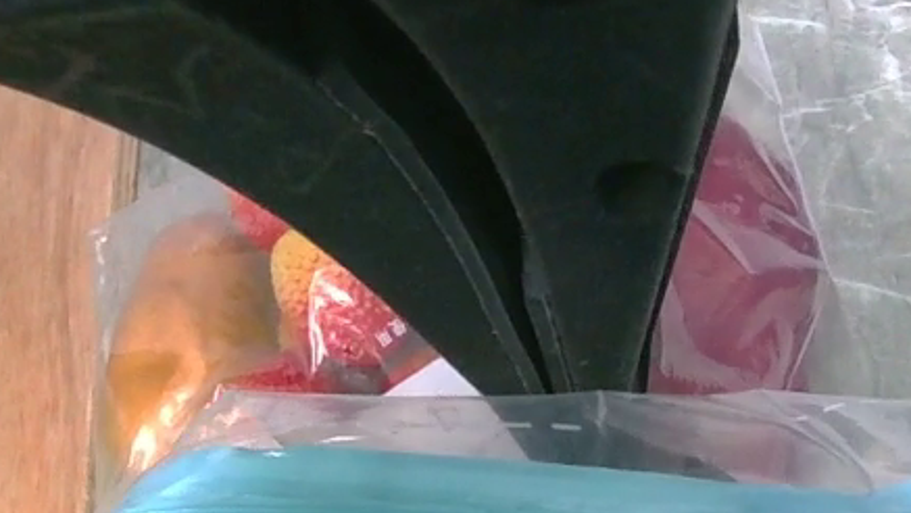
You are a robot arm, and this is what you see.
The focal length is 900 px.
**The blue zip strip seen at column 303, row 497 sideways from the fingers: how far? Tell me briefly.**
19 mm to the left.

